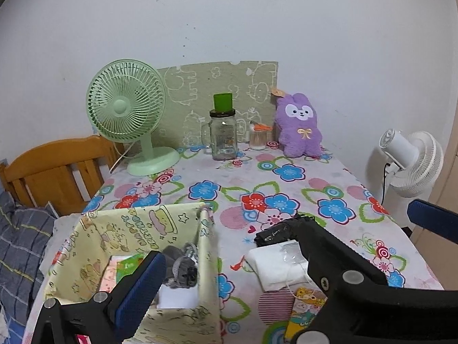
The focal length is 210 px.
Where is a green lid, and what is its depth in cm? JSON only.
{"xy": [223, 103], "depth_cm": 52.6}
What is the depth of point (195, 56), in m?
0.546
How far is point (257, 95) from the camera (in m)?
0.649
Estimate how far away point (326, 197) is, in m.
0.444
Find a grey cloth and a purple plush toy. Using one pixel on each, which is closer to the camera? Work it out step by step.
Grey cloth: at (181, 267), depth ≈ 24.0 cm
Purple plush toy: at (299, 128), depth ≈ 59.4 cm
Comparison: 24.0 < 59.4
Answer: grey cloth
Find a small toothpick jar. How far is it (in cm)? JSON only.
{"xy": [257, 136], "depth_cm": 64.1}
